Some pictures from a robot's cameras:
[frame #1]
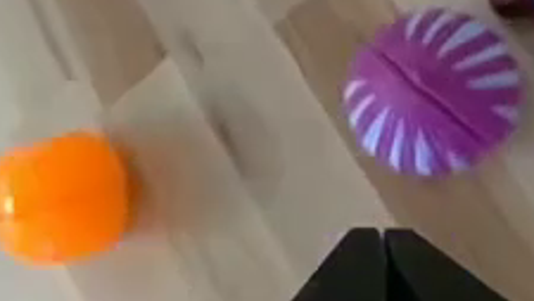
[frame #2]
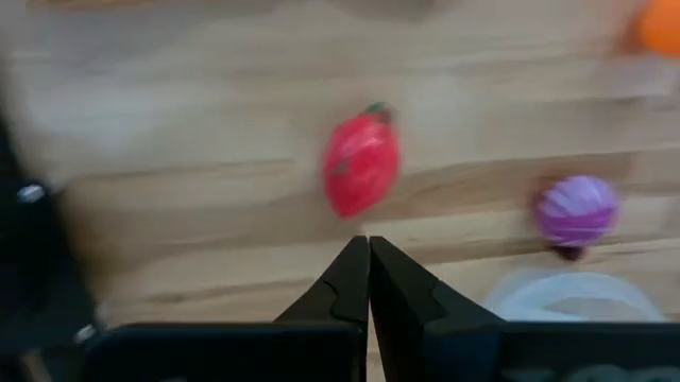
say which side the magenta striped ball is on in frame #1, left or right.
right
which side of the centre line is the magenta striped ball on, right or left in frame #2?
right
